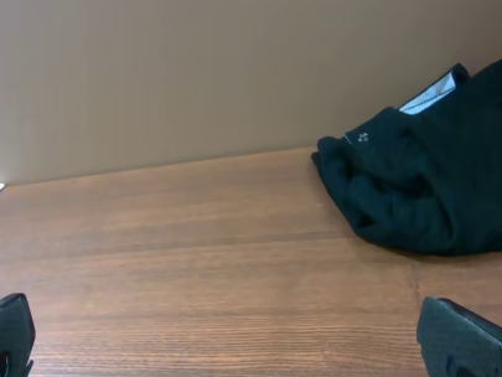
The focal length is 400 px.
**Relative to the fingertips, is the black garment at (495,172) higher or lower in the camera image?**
Higher.

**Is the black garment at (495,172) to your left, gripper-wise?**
No.

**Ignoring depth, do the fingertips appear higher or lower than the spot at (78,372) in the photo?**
Higher.

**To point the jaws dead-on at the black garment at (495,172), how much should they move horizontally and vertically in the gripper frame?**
Right: 9.7 in / down: 3.6 in.

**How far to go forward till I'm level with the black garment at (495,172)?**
About 10.8 in.

